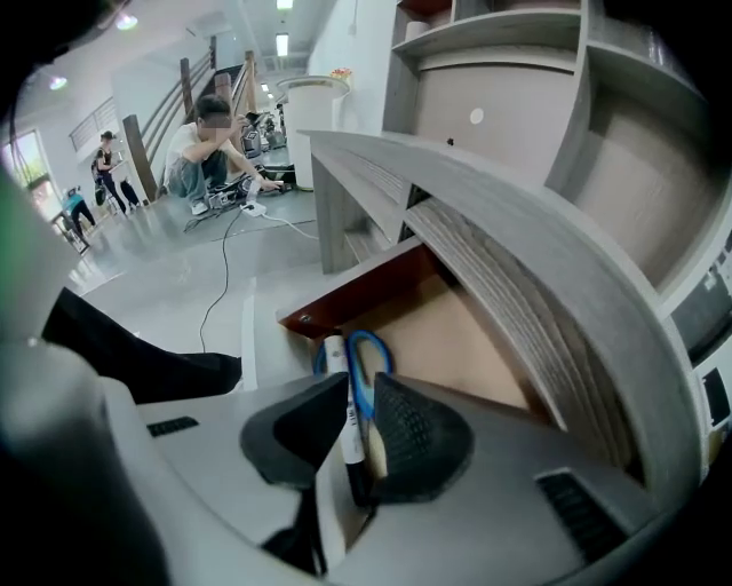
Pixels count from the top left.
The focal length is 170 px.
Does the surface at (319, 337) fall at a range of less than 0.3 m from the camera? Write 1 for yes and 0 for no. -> 1
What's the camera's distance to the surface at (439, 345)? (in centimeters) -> About 13.9 cm
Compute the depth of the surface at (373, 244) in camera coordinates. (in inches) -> About 28.9 in
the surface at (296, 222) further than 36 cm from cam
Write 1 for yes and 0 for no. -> 1
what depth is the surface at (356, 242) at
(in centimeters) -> About 76.4 cm
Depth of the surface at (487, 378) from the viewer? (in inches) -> About 4.4 in
